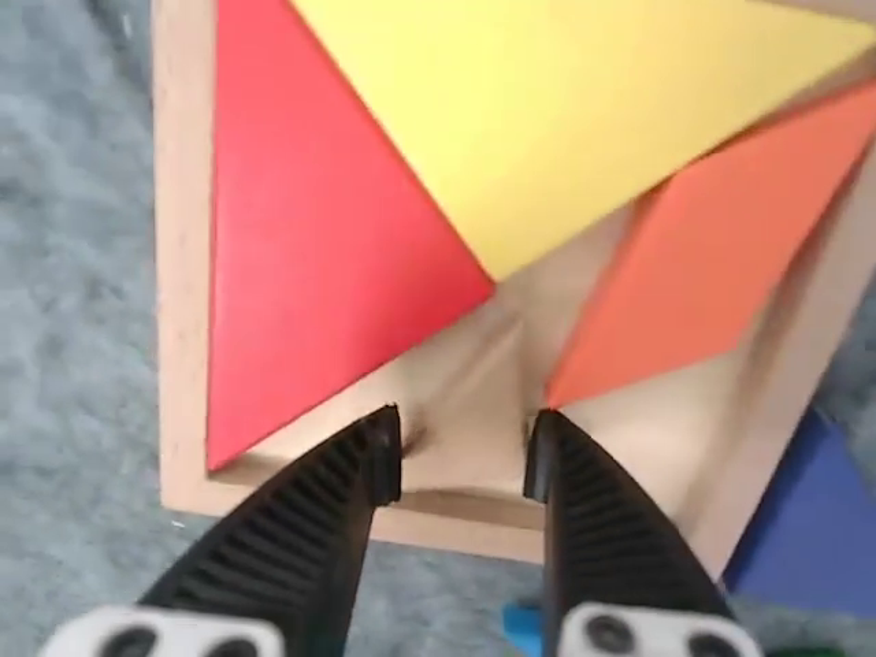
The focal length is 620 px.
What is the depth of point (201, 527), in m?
0.147
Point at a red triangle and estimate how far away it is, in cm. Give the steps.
Location: (314, 245)
Opposite edges: (212, 234), (459, 239)
Size in the image = √((459 - 212)² + (239 - 234)²) = 247 px
Real size ≈ 4.3 cm
Distance = focal length × real size / size in the image = 620 × 4.3 / 247 = 10.8 cm
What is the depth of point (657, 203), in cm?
10.3
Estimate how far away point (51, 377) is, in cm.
13.0
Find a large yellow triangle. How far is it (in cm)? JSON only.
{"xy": [548, 110], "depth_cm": 9.6}
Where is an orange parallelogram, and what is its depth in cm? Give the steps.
Location: (712, 260)
Opposite edges: (645, 198), (776, 284)
Size in the image = √((776 - 645)² + (284 - 198)²) = 157 px
Real size ≈ 2.8 cm
Distance = focal length × real size / size in the image = 620 × 2.8 / 157 = 11.1 cm
